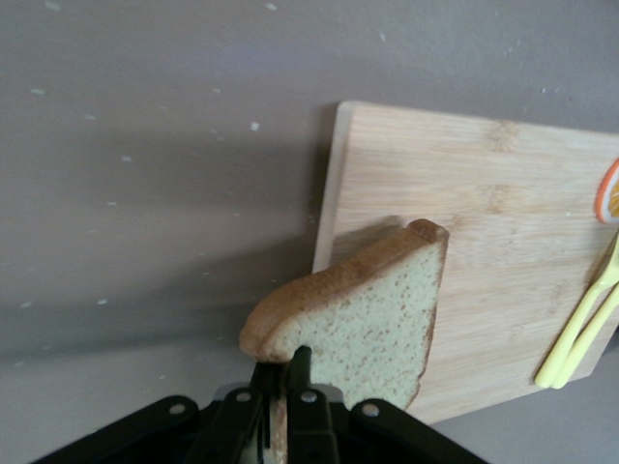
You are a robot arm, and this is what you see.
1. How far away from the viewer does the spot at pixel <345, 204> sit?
Its depth is about 7.4 inches.
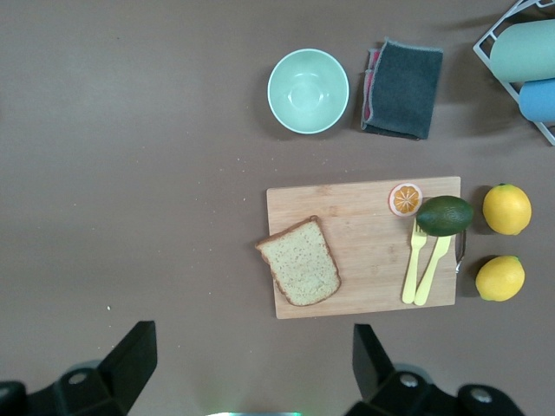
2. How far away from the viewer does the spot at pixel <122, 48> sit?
Its depth is about 20.6 inches.
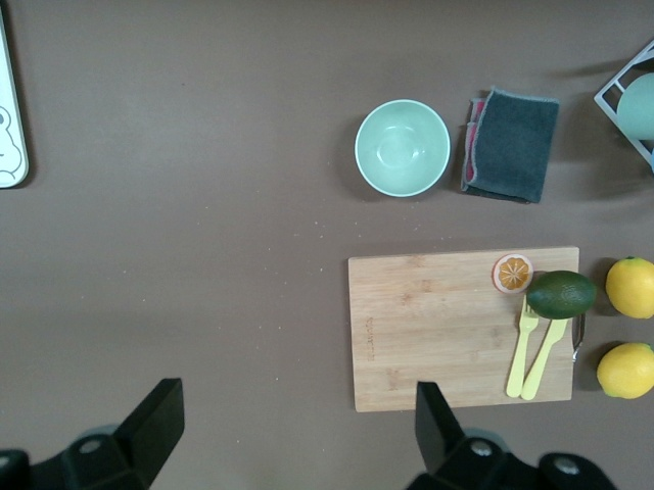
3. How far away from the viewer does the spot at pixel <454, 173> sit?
Its depth is about 21.8 inches.
